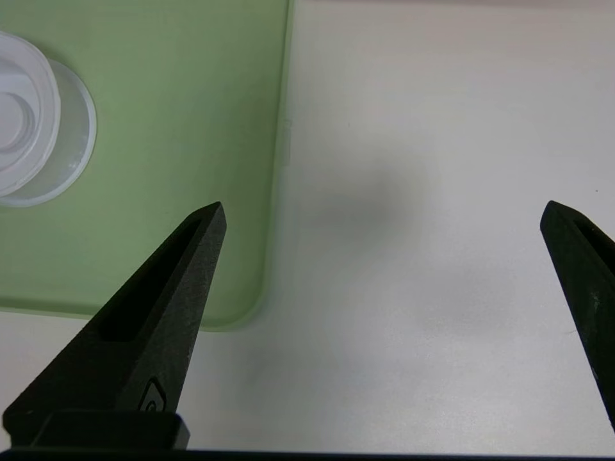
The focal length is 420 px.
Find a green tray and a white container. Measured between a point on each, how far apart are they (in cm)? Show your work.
Green tray: pixel (176, 61), depth ≈ 28.5 cm
White container: pixel (13, 109), depth ≈ 26.5 cm
Gap in the image plane ≈ 10.5 cm
Depth gap = 28.5 - 26.5 = 2.0 cm
Distance = √(gap in the image plane² + depth gap²) = √(10.5² + 2.0²) = 10.7 cm
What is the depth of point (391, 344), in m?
0.261
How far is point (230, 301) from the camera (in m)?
0.268
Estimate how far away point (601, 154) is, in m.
0.265
